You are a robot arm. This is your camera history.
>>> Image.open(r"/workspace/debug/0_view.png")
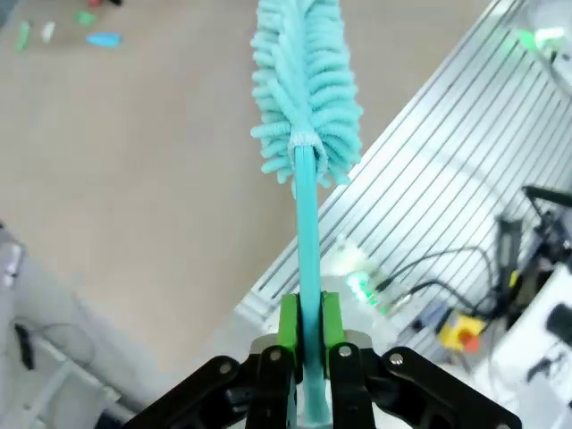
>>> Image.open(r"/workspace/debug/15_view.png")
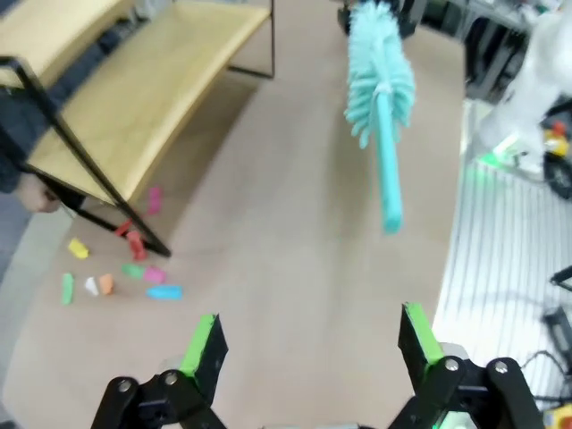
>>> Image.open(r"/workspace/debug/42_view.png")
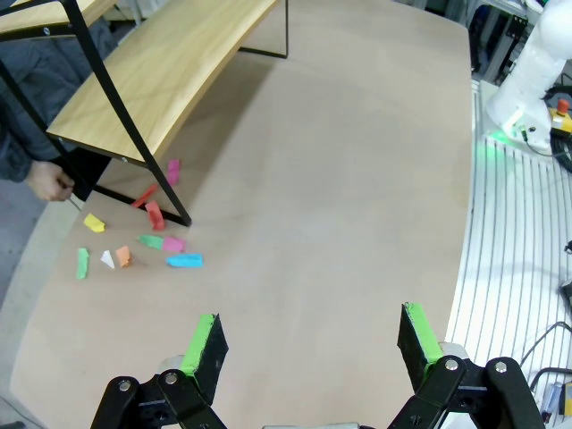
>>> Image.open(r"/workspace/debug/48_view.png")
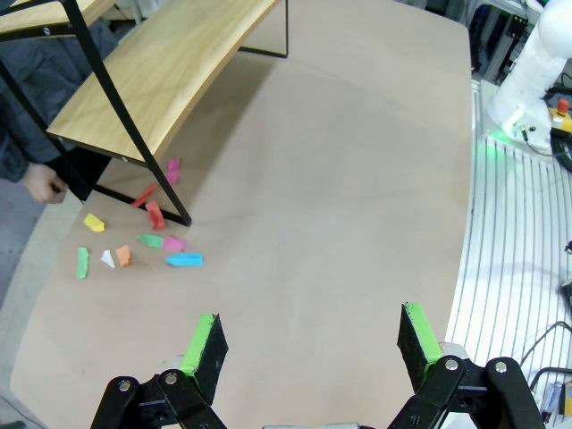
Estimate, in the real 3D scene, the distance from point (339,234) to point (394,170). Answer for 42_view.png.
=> Roughly 147 millimetres.
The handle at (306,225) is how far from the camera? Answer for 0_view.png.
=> Roughly 144 millimetres.
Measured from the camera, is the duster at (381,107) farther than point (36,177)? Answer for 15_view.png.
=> No.
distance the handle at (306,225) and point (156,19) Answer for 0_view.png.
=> Roughly 379 millimetres.
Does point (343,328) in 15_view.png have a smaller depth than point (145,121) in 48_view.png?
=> No.
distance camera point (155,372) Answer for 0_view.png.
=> Roughly 1500 millimetres.
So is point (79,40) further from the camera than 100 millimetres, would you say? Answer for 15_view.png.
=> Yes.
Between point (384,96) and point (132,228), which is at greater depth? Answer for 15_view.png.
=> Point (132,228).
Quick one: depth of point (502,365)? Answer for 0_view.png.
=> Roughly 555 millimetres.
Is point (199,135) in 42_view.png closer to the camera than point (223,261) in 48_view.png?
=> No.
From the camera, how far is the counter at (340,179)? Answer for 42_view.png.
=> Roughly 492 millimetres.
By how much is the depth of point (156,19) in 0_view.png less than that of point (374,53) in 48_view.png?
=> 283 millimetres.
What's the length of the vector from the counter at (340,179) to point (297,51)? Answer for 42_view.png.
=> Roughly 331 millimetres.
